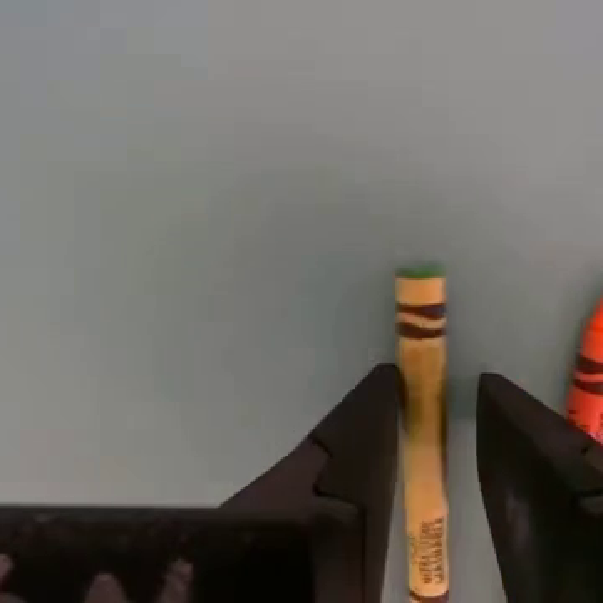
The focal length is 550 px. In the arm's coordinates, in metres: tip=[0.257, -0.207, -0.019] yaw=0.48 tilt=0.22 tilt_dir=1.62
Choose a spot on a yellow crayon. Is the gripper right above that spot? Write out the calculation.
Yellow crayon: at (421, 342)
Spot straight below the gripper: (428, 397)
Error right in the image ≈ -0.004 m
Error up in the image ≈ 0.014 m
Image right, in the arm's axes = (cos(yaw), sin(yaw)) = (cos(0.48), sin(0.48)) = (0.887, 0.462)
Image up, in the arm's axes = (-sin(yaw), cos(yaw)) = (-0.462, 0.887)
Move = error right × image right + error up × image up = -0.004 × (0.887, 0.462) + 0.014 × (-0.462, 0.887) = (-0.010, 0.011) m
Target = tip + move = (0.257, -0.207) + (-0.010, 0.011) = (0.247, -0.196) m
Distance to move = √((-0.010)² + 0.011²) = 0.015 m
Lined up (within 0.02 m)? 0.015 < 0.02, so yes
